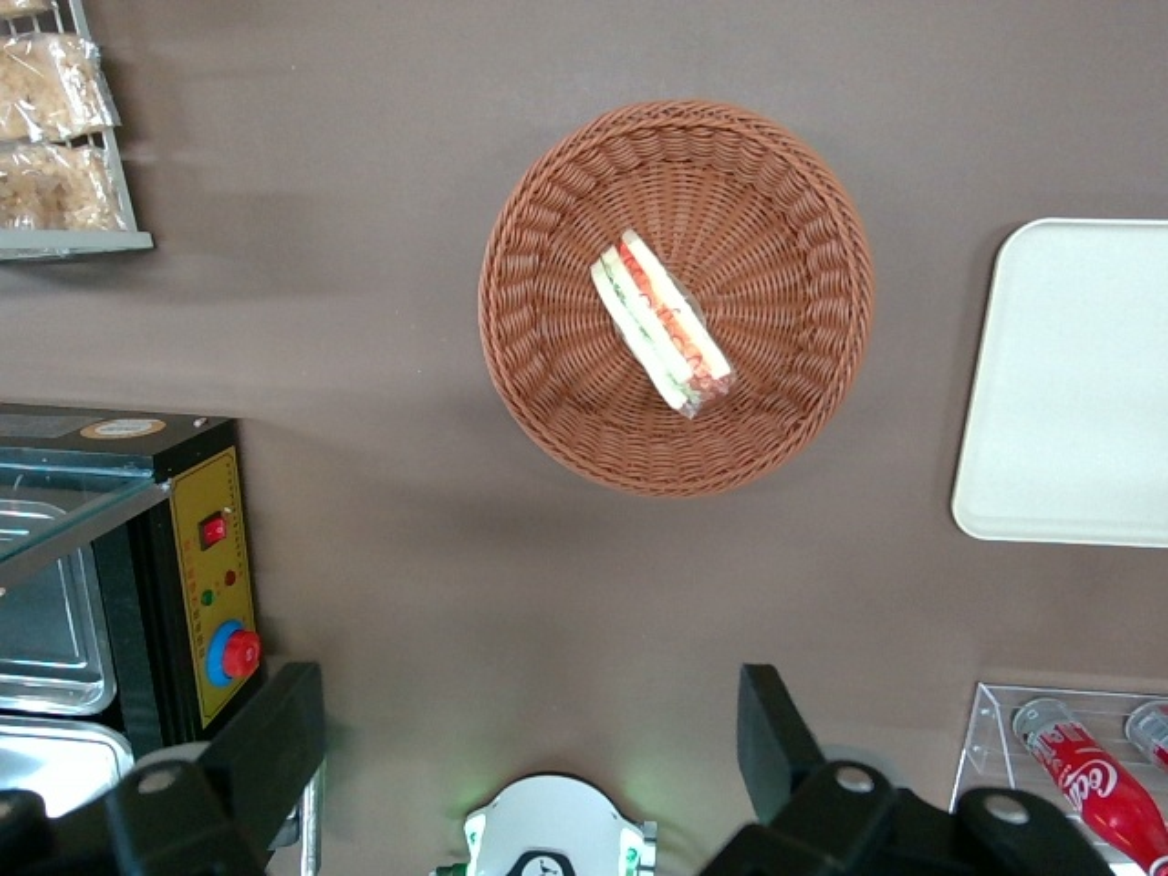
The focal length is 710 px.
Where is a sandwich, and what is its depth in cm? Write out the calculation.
Pixel: (661, 323)
Edge pixels: (628, 344), (691, 303)
Span in the image = sqrt((691 - 628)^2 + (344 - 303)^2) = 75 px
Physical span ≈ 5.2 cm
Distance = focal length * physical span / span in the image = 710 * 5.2 / 75 = 49.2 cm
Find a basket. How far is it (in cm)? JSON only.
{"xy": [546, 365], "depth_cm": 59.2}
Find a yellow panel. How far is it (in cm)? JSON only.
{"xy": [208, 584], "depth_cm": 61.6}
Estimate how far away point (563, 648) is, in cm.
68.5
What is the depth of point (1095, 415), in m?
0.581
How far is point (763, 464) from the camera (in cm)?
55.9
